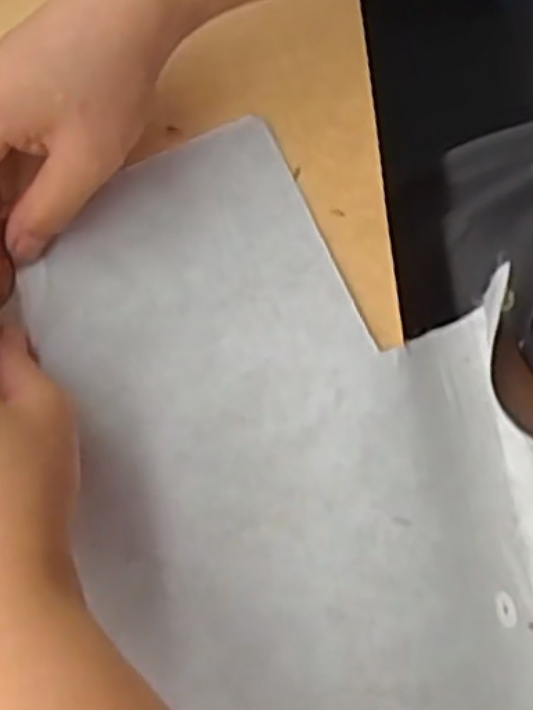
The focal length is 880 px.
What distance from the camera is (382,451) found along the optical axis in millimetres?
327

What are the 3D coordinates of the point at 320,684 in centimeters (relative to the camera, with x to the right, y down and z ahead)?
(1.7, 10.8, 30.8)

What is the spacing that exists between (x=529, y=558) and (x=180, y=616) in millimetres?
138

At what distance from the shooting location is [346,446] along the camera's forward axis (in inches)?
12.82

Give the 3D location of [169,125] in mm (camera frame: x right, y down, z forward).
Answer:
(-40, -95, 356)

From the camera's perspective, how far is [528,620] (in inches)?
13.79

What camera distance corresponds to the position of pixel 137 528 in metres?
0.32

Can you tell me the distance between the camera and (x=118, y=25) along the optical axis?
286 mm

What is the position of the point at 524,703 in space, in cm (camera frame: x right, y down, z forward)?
(9.0, 12.2, 33.5)

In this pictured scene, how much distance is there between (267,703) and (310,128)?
21.5 cm

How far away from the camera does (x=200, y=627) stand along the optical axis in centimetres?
31.0

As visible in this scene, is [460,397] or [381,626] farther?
[460,397]

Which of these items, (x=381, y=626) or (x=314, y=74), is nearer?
(x=381, y=626)

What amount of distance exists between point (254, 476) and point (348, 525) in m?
0.04

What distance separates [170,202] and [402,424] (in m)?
0.12

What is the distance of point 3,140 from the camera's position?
0.29m

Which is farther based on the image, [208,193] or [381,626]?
[208,193]

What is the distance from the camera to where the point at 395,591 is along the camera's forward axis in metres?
0.32

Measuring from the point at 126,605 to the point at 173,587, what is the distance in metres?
0.02

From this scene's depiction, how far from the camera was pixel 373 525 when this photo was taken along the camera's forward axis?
32.1 centimetres

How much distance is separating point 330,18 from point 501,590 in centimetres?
23.3
